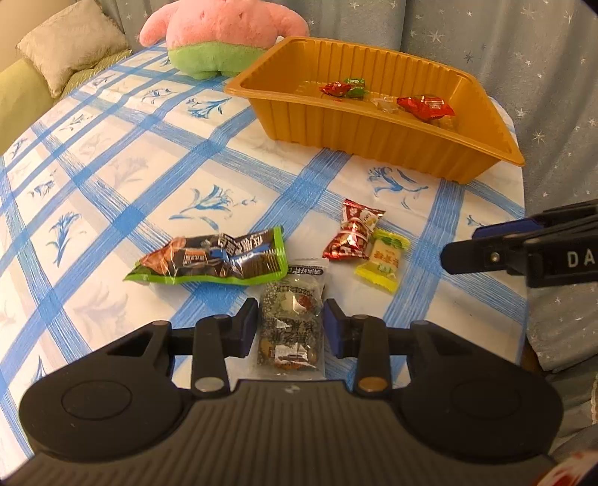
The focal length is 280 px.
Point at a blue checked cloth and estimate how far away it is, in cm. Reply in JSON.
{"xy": [148, 156], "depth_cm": 27.0}
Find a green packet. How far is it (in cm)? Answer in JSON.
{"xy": [254, 258], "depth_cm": 17.0}
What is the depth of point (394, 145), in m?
0.228
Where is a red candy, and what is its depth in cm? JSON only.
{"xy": [358, 220], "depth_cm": 20.1}
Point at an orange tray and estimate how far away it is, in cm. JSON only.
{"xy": [458, 147], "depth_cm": 19.7}
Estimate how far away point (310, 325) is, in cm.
14.6
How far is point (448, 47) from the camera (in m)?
0.430
